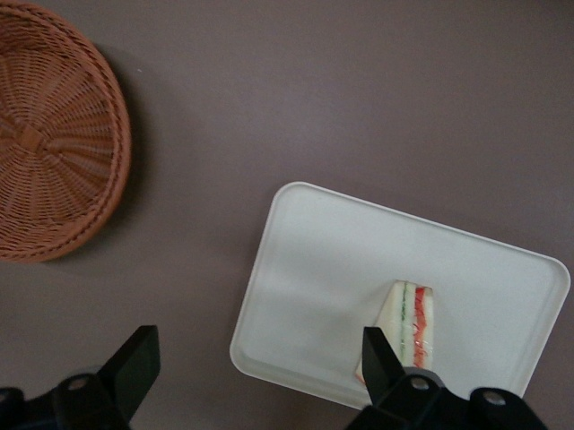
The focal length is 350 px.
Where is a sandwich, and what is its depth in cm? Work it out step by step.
Pixel: (410, 322)
Endpoints: (374, 323), (432, 326)
Size in the image = √((432 − 374)² + (326 − 323)²) = 58 px
Physical size ≈ 7.0 cm
Distance from the camera = focal length × physical size ÷ size in the image = 350 × 7.0 ÷ 58 = 42.2 cm
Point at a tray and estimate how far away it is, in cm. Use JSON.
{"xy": [324, 278], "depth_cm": 44.5}
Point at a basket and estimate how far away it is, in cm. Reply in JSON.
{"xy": [54, 142], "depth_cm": 43.1}
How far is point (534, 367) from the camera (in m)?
0.438
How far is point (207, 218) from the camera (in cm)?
44.6
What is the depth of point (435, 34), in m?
0.401
